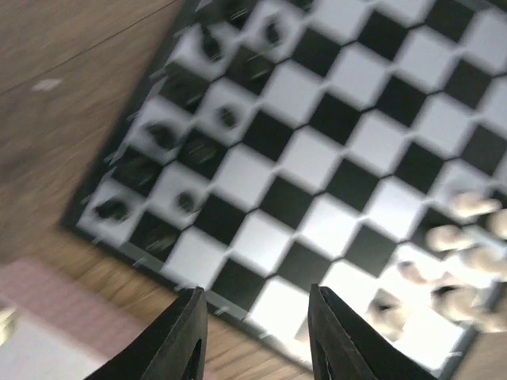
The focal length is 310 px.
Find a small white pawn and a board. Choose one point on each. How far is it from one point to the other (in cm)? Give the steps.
Small white pawn: pixel (444, 237), depth ≈ 19.5 cm
Board: pixel (319, 146), depth ≈ 20.3 cm
Gap in the image plane ≈ 9.8 cm
Depth gap = 20.3 − 19.5 = 0.8 cm
Total distance = √(gap in the image plane² + depth gap²) = √(9.8² + 0.8²) = 9.8 cm
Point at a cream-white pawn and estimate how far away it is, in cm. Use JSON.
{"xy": [481, 259], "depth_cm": 19.8}
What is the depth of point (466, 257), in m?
0.202
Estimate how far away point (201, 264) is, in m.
0.206
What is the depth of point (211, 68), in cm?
20.3
